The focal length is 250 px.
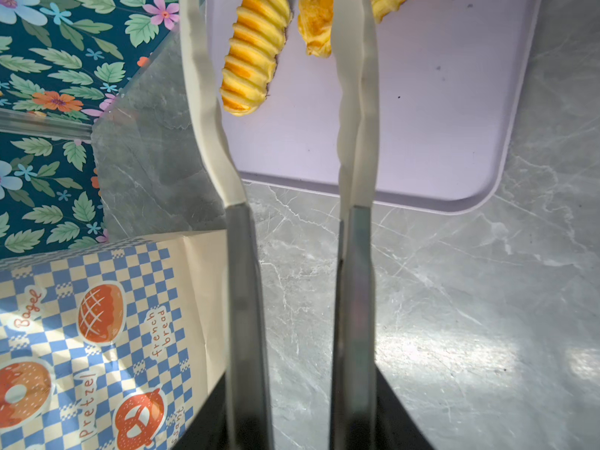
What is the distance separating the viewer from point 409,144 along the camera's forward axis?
0.784 ft

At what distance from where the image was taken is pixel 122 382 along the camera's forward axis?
264 mm

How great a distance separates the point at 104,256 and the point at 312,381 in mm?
284

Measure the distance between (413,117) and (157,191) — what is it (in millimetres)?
484

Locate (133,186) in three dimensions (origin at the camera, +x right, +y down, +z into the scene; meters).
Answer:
(-0.374, -0.082, 0.566)

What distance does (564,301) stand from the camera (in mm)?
193

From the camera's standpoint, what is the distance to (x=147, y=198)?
53.8 cm

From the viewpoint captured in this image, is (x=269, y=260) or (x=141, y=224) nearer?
(x=269, y=260)

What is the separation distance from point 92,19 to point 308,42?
420 millimetres

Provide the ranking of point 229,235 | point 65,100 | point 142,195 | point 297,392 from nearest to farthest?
point 229,235, point 297,392, point 142,195, point 65,100

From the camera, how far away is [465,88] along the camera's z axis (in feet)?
0.69

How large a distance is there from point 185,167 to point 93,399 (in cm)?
32.4

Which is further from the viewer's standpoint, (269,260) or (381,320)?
(269,260)

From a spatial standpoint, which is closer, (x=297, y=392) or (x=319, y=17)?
(x=319, y=17)

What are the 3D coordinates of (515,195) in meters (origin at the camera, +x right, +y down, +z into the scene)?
(0.173, -0.022, 0.202)

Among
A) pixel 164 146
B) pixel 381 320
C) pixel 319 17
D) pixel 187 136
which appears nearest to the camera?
pixel 319 17

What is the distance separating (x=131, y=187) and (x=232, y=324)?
62.9cm

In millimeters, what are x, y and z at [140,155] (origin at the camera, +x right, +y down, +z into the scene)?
(-340, -141, 536)

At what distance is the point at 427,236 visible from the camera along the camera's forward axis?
0.24 metres

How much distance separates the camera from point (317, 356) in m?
0.33

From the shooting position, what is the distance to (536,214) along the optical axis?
0.643 ft

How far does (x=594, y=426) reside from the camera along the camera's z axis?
19.2 centimetres

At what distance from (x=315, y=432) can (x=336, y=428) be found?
13.66 inches
